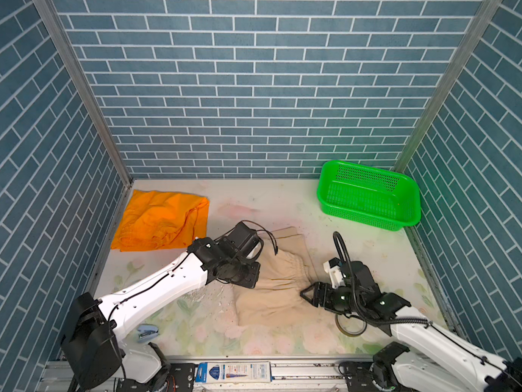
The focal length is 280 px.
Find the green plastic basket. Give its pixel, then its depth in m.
(377, 198), 1.180 m
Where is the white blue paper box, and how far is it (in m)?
(206, 372), 0.753 m
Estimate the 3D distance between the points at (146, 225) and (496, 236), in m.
1.091
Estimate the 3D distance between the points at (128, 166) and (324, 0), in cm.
96.5
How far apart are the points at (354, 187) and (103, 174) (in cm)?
104.5
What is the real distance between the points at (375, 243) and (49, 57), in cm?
122.3
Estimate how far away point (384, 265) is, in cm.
98.6
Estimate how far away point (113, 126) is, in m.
1.083
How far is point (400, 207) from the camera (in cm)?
114.9
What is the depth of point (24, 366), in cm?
70.0
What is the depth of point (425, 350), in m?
0.528
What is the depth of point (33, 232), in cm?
72.7
